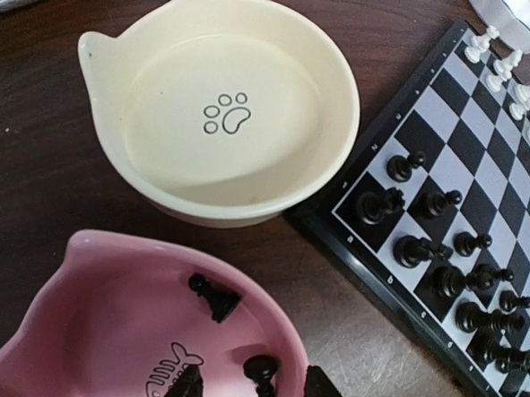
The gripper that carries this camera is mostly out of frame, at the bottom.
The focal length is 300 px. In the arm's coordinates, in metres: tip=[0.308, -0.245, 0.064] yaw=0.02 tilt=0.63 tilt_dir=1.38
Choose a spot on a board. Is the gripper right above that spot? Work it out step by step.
Board: at (445, 116)
Where the gripper would land: (240, 351)
Offset right in the picture ≈ 0.138 m
Offset up in the picture ≈ 0.139 m
Picture right, in the arm's axes = (cos(yaw), sin(yaw)) = (cos(0.02), sin(0.02)) = (1.000, 0.020)
Picture up, in the arm's axes = (-sin(yaw), cos(yaw)) = (-0.020, 1.000)
Move = offset right * picture right + offset up * picture up = 0.138 * (1.000, 0.020) + 0.139 * (-0.020, 1.000) = (0.135, 0.142) m
Target = tip + move = (0.308, -0.245) + (0.135, 0.142) = (0.443, -0.103) m
Distance to move = sqrt(0.135^2 + 0.142^2) = 0.196 m
Lined up (within 0.02 m)? 0.196 >= 0.02, so no
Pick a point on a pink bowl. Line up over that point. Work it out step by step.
Pink bowl: at (118, 315)
Where the gripper would land: (240, 351)
Offset right in the picture ≈ -0.059 m
Offset up in the picture ≈ 0.015 m
Picture right, in the arm's axes = (cos(yaw), sin(yaw)) = (cos(0.02), sin(0.02)) = (1.000, 0.020)
Picture up, in the arm's axes = (-sin(yaw), cos(yaw)) = (-0.020, 1.000)
Move = offset right * picture right + offset up * picture up = -0.059 * (1.000, 0.020) + 0.015 * (-0.020, 1.000) = (-0.059, 0.014) m
Target = tip + move = (0.308, -0.245) + (-0.059, 0.014) = (0.249, -0.231) m
Distance to move = sqrt((-0.059)^2 + 0.014^2) = 0.061 m
Lined up to begin with (within 0.02 m)? 0.061 >= 0.02, so no
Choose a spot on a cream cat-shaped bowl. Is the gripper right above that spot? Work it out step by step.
Cream cat-shaped bowl: at (226, 111)
Where the gripper would land: (240, 351)
Offset right in the picture ≈ -0.010 m
Offset up in the picture ≈ 0.122 m
Picture right, in the arm's axes = (cos(yaw), sin(yaw)) = (cos(0.02), sin(0.02)) = (1.000, 0.020)
Picture up, in the arm's axes = (-sin(yaw), cos(yaw)) = (-0.020, 1.000)
Move = offset right * picture right + offset up * picture up = -0.010 * (1.000, 0.020) + 0.122 * (-0.020, 1.000) = (-0.012, 0.122) m
Target = tip + move = (0.308, -0.245) + (-0.012, 0.122) = (0.296, -0.123) m
Distance to move = sqrt((-0.012)^2 + 0.122^2) = 0.123 m
Lined up (within 0.02 m)? 0.123 >= 0.02, so no
